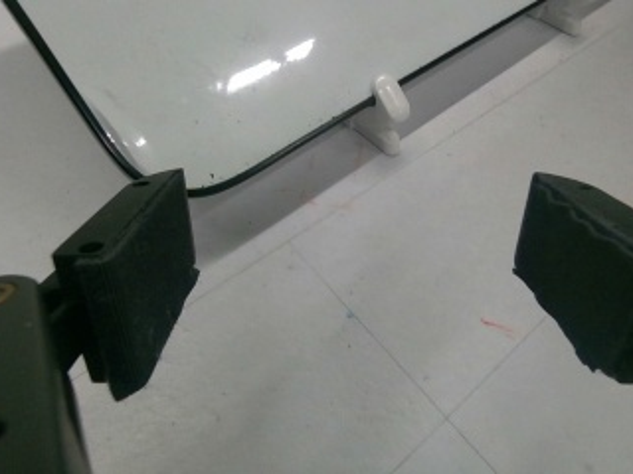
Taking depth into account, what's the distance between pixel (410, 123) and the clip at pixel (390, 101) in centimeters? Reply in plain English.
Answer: Roughly 4.3 cm in a straight line.
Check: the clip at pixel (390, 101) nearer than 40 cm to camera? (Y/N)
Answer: Y.
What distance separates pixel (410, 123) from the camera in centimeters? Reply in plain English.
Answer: Looks like 22.9 cm.
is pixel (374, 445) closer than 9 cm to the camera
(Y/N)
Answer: N.
